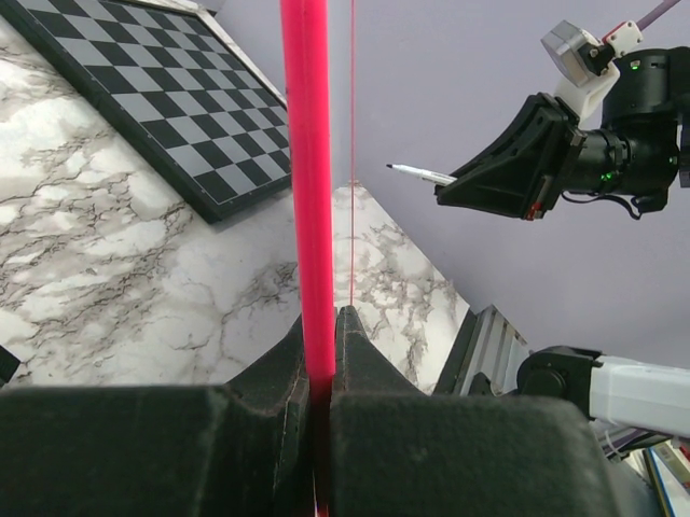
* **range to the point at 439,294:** 0.650 m
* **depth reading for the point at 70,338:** 0.253 m
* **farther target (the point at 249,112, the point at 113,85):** the point at 249,112
